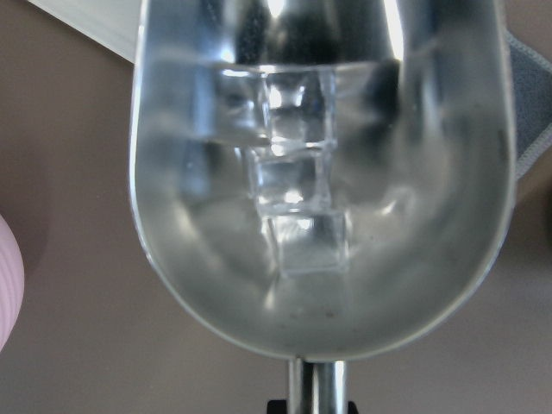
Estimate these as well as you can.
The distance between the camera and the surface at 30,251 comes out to 35.6 cm.
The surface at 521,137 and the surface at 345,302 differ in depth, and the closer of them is the surface at 345,302.
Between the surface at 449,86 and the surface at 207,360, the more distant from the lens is the surface at 207,360.
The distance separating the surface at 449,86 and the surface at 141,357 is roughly 35.5 cm.
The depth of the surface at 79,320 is 37.8 cm.
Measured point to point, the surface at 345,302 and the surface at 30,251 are 30.9 cm apart.
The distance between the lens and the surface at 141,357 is 38.9 cm.
